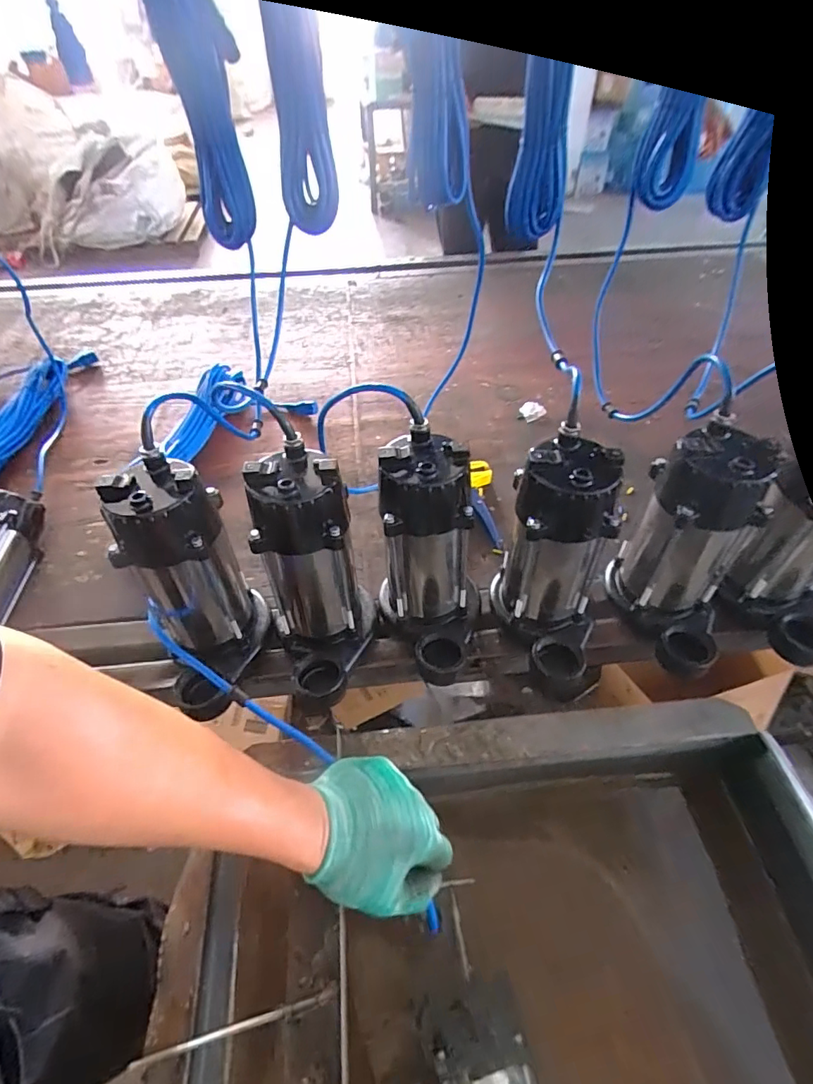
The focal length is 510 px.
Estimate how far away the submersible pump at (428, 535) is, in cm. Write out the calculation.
Edges: (426, 422), (424, 679)
True size: about 26.8 cm
Size in the image = sqrt((426 - 424)^2 + (679 - 422)^2) = 257 px
Distance = focal length * true size / size in the image = 510 * 26.8 / 257 = 53.2 cm
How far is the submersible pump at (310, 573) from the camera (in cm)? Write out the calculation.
Edges: (279, 452), (339, 700)
True size: about 26.4 cm
Size in the image = sqrt((339 - 279)^2 + (700 - 452)^2) = 255 px
Distance = focal length * true size / size in the image = 510 * 26.4 / 255 = 52.8 cm
